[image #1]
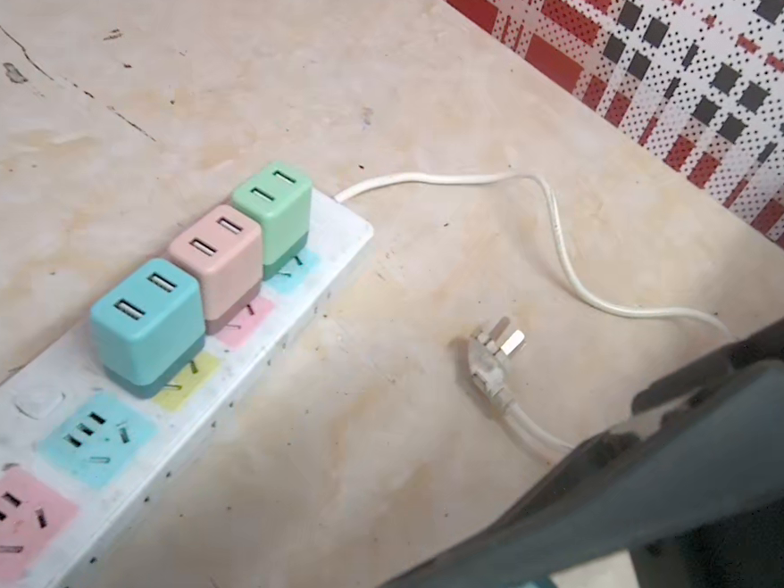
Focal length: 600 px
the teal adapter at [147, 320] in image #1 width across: 52 mm
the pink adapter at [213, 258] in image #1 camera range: 276 mm
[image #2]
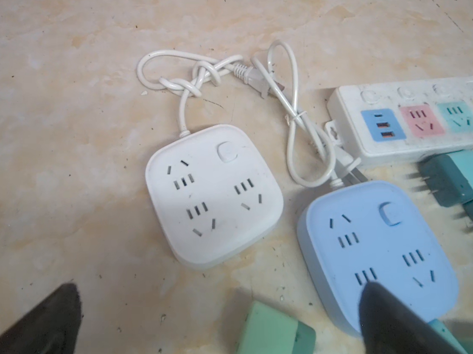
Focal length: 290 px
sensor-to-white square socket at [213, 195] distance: 227 mm
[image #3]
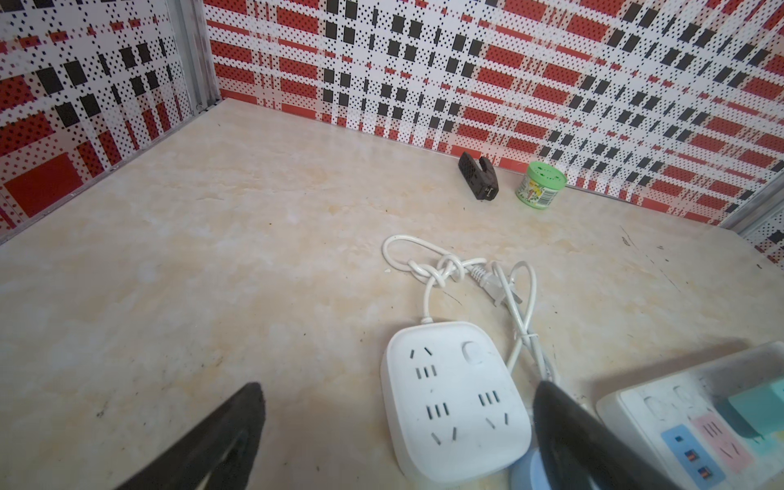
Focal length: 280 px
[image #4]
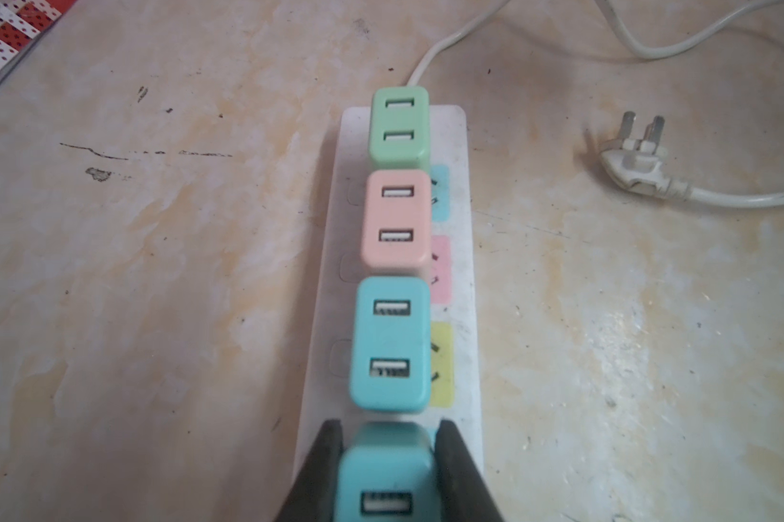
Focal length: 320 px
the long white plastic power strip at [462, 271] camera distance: 159 mm
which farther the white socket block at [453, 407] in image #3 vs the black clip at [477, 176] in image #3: the black clip
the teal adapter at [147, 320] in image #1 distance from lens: 250 mm
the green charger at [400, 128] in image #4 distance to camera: 134 mm
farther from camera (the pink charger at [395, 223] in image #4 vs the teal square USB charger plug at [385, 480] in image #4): the pink charger
